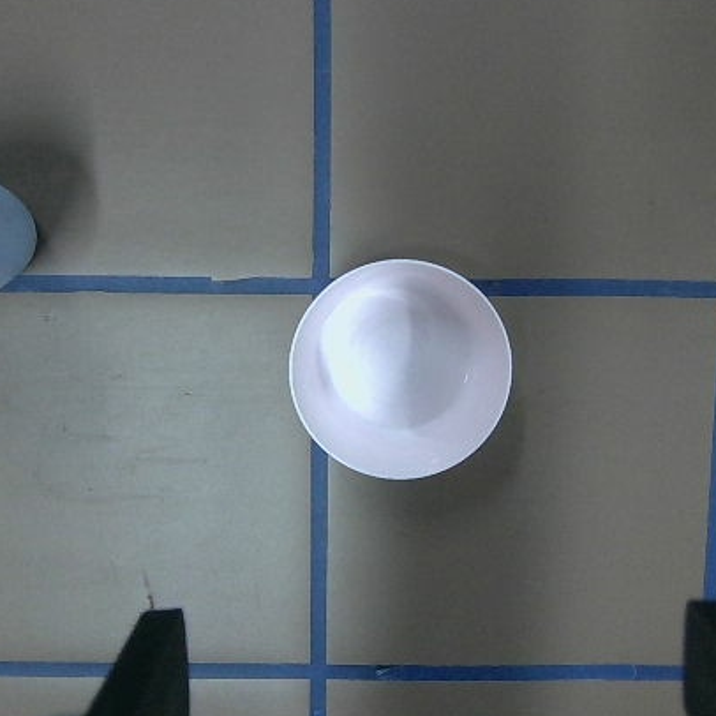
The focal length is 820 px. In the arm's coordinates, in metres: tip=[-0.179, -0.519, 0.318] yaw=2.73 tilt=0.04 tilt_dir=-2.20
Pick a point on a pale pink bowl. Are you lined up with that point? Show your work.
Pale pink bowl: pixel (402, 369)
Where the gripper would land: (388, 387)
Gap right in the image ≈ 0.009 m
Gap up in the image ≈ 0.010 m
Image right, in the arm's axes = (cos(yaw), sin(yaw)) = (cos(2.73), sin(2.73)) = (-0.916, 0.400)
Image up, in the arm's axes = (-sin(yaw), cos(yaw)) = (-0.400, -0.916)
Move = gap right × image right + gap up × image up = 0.009 × (-0.916, 0.400) + 0.010 × (-0.400, -0.916) = (-0.012, -0.006) m
Goal = tip + move = (-0.179, -0.519) + (-0.012, -0.006) = (-0.191, -0.525) m
Length of the move = √((-0.012)² + (-0.006)²) = 0.013 m
Lined up (within 0.02 m)? 0.013 < 0.02, so yes
